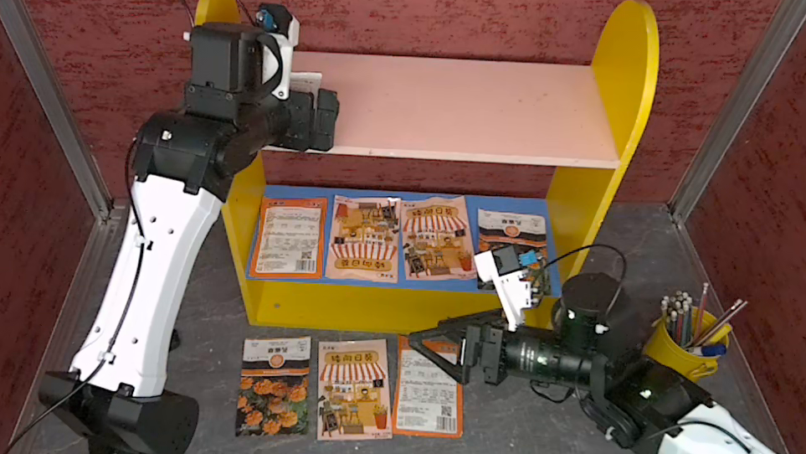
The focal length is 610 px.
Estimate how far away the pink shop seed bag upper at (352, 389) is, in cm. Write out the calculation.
Actual size ≈ 11.8 cm
Endpoints: (315, 389), (389, 389)
Apparent size = 389 - 315 = 74 px
Distance = focal length × actual size / apparent size = 610 × 11.8 / 74 = 97.3 cm
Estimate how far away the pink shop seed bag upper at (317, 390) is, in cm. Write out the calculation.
Actual size ≈ 16.9 cm
Endpoints: (315, 440), (319, 340)
Apparent size = √((319 - 315)² + (440 - 340)²) = 100 px
Distance = focal length × actual size / apparent size = 610 × 16.9 / 100 = 103.1 cm
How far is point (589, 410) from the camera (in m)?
0.576
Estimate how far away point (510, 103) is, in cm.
79.3
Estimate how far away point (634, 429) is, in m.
0.549
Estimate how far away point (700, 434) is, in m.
0.518
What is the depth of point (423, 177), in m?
1.227
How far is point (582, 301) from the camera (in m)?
0.569
